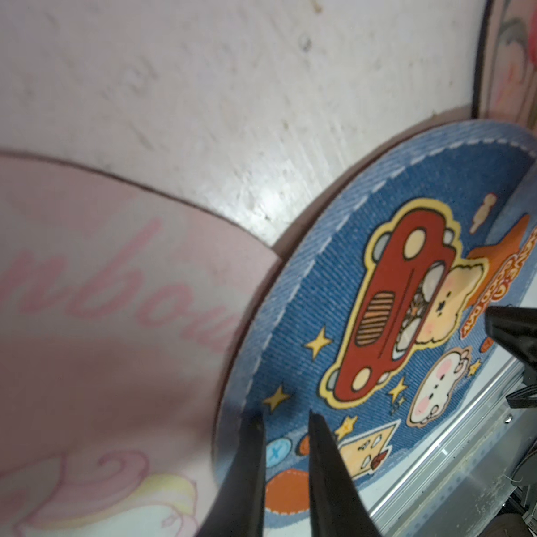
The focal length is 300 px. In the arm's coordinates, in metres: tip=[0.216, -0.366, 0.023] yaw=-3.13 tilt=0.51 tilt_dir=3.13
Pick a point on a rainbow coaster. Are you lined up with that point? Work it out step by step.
Rainbow coaster: at (17, 326)
Spot straight below the gripper: (276, 421)
Offset right in the image: about -0.050 m
Offset up in the image: about 0.055 m
Image right, in the arm's axes = (cos(yaw), sin(yaw)) = (cos(-3.13), sin(-3.13)) = (-1.000, -0.012)
Image up, in the arm's axes = (-sin(yaw), cos(yaw)) = (0.012, -1.000)
Move = offset right * image right + offset up * image up = -0.050 * (-1.000, -0.012) + 0.055 * (0.012, -1.000) = (0.051, -0.054) m
Goal = tip + move = (0.216, -0.366) + (0.051, -0.054) = (0.267, -0.420) m
Distance to move = sqrt(0.051^2 + (-0.054)^2) = 0.074 m
Lined up (within 0.02 m)? 0.074 >= 0.02, so no
